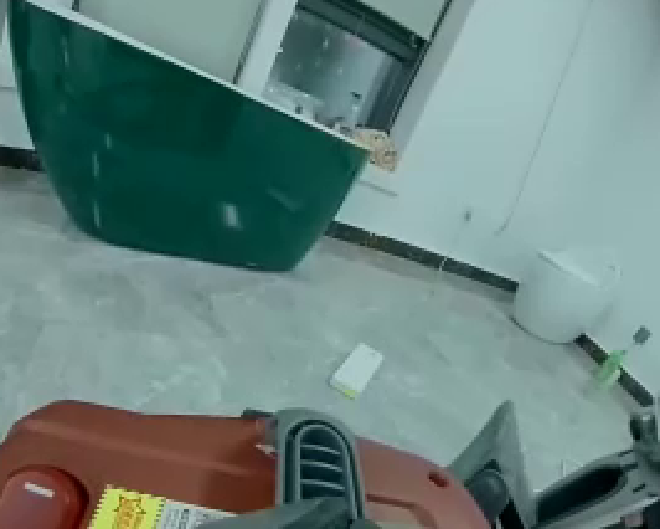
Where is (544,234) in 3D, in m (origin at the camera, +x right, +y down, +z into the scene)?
(1.542, -0.261, 2.529)

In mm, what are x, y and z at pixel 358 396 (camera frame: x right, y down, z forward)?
(72, 331, 906)

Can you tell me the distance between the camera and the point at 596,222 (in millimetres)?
2316

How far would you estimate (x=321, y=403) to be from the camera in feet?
2.73

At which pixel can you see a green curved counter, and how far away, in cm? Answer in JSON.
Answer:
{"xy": [184, 152], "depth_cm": 102.3}

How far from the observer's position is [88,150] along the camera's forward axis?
3.107ft

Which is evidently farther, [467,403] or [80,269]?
[467,403]

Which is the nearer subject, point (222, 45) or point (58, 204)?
point (58, 204)

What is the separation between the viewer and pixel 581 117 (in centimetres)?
218.4

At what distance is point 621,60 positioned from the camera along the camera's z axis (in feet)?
6.76

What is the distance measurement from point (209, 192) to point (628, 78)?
2818 millimetres

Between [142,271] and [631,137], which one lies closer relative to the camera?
[142,271]

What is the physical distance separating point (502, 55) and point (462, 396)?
1.85 m

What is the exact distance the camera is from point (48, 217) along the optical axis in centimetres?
114.3

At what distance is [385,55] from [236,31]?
816 millimetres

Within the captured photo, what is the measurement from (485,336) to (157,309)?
140.5cm

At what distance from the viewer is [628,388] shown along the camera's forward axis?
187.2 cm

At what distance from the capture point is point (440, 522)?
0.13 m
